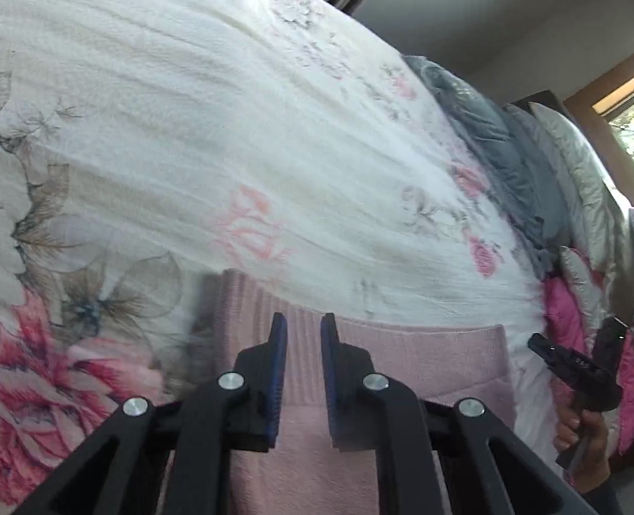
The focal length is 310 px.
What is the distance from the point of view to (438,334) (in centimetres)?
34.0

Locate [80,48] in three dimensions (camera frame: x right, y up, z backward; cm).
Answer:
(-18.1, 16.0, -14.5)

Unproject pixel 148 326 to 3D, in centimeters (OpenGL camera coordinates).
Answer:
(-8.7, -3.6, -14.2)

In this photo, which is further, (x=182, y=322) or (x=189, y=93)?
(x=189, y=93)

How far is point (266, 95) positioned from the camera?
281 millimetres

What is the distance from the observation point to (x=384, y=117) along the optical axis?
19.54 inches

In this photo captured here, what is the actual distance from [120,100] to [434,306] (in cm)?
38.0

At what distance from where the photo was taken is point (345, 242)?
29.4cm

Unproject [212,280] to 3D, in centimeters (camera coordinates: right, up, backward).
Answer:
(-6.1, -1.4, -17.7)

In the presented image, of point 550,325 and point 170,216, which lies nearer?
point 170,216

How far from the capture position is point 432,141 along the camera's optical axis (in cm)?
60.4

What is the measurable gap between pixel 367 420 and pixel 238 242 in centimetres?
15.5

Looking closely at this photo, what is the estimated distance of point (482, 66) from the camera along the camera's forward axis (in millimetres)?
1524

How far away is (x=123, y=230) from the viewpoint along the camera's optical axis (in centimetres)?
14.7

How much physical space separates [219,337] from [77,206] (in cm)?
10.9

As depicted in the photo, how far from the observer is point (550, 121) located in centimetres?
82.7

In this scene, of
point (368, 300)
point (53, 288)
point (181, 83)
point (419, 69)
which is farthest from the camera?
point (419, 69)

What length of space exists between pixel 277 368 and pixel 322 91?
38.8 cm

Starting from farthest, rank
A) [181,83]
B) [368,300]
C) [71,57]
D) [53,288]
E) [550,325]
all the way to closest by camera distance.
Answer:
1. [550,325]
2. [368,300]
3. [181,83]
4. [71,57]
5. [53,288]

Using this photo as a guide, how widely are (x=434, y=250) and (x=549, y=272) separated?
2.009 ft

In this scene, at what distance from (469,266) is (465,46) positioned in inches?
67.78

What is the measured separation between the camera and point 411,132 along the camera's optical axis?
0.555 metres

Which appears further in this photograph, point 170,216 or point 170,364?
point 170,216
